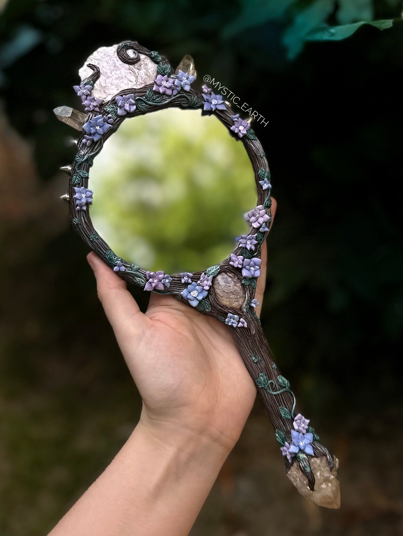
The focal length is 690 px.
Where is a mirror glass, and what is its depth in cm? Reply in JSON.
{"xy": [172, 191], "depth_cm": 43.1}
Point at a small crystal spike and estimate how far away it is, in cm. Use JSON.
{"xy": [70, 117], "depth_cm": 40.5}
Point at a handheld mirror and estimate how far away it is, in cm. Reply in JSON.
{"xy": [209, 193], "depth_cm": 43.7}
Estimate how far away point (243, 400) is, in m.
0.43
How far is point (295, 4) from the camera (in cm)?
41.3
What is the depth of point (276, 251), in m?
0.49
